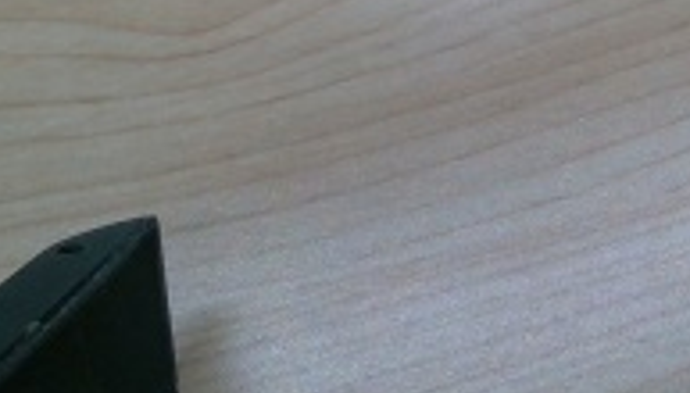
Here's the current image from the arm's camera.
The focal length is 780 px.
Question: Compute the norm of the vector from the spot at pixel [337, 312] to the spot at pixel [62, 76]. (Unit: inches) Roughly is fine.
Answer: 2 inches.

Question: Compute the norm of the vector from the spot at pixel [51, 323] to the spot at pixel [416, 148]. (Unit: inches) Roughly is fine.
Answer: 2 inches.

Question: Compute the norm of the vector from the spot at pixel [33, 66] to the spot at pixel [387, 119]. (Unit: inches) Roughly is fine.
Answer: 2 inches.

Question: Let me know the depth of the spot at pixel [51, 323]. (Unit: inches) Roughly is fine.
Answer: 3 inches.

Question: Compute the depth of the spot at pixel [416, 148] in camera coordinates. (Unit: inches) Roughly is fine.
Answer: 5 inches.

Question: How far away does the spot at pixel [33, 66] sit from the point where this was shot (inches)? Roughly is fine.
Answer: 5 inches.

